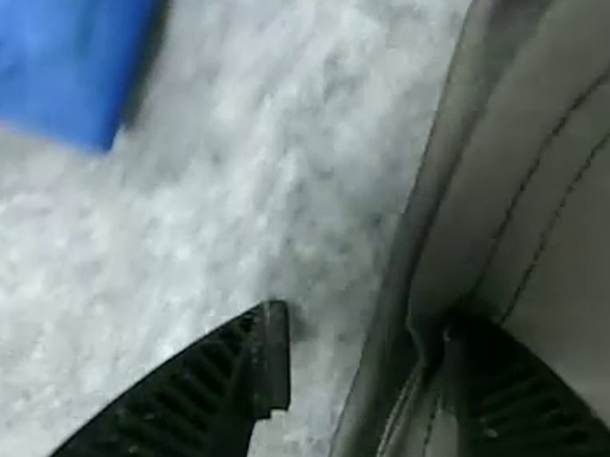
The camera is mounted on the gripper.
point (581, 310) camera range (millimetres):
121
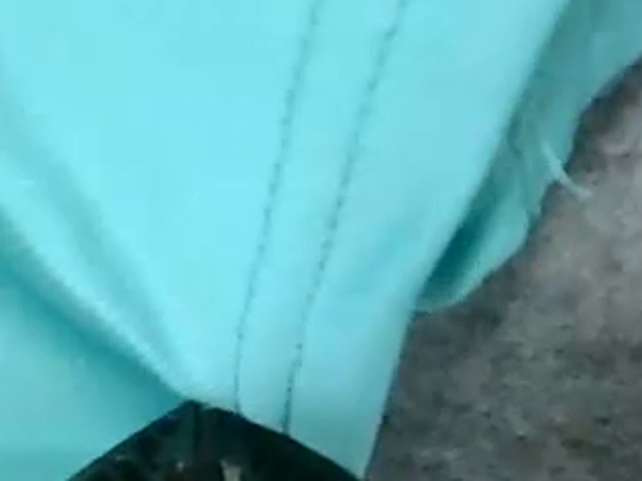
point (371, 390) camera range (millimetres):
117
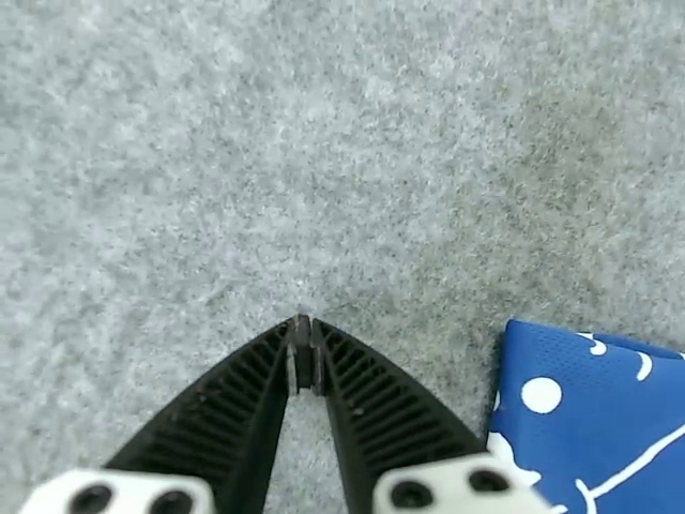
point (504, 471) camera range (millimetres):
76
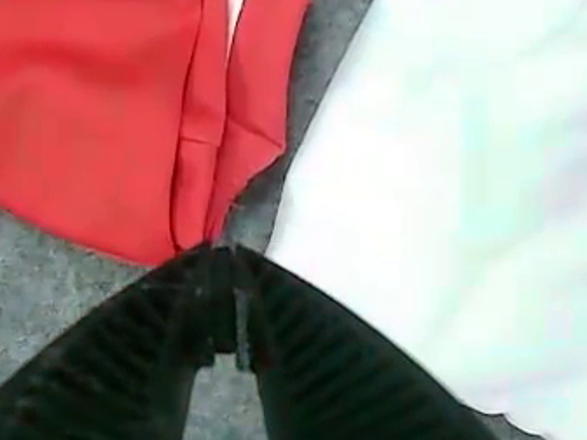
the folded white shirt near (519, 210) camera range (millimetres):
269
